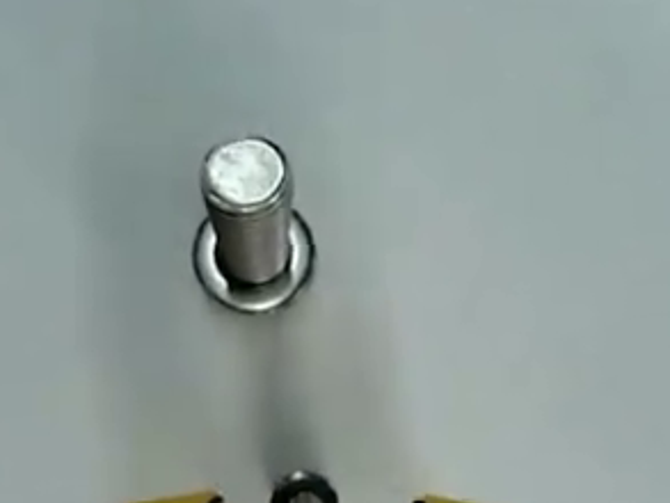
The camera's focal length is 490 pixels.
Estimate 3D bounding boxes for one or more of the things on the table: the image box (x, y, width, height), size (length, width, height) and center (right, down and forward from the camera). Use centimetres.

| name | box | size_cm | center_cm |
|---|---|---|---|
| silver metal bolt | [201, 137, 92, 151] | [1.9, 1.7, 6.6] | [-2.1, -0.3, 12.4] |

